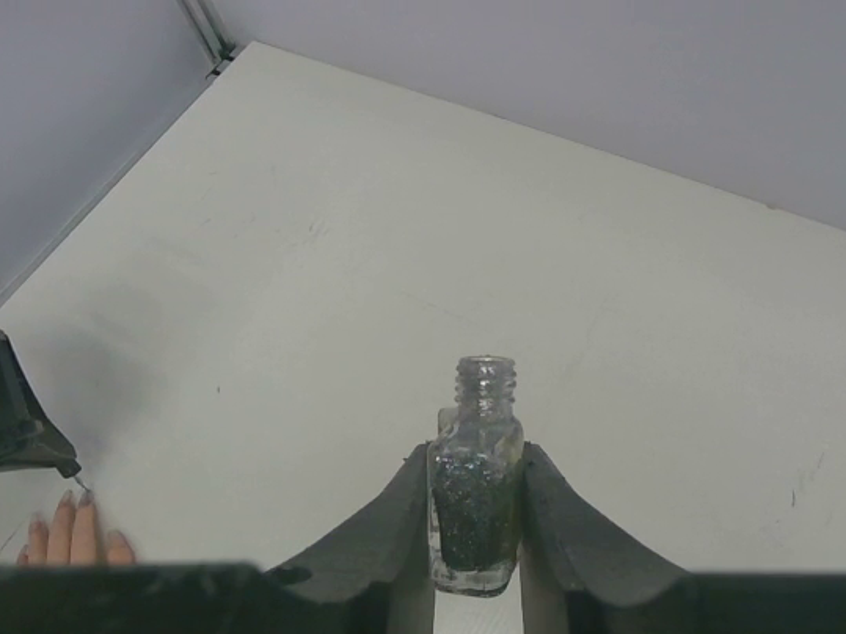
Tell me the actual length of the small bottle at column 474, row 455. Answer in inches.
I'd say 1.8 in.

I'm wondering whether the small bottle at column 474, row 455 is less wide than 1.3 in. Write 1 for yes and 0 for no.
1

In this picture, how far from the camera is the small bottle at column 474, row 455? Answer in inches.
That's 4.5 in.

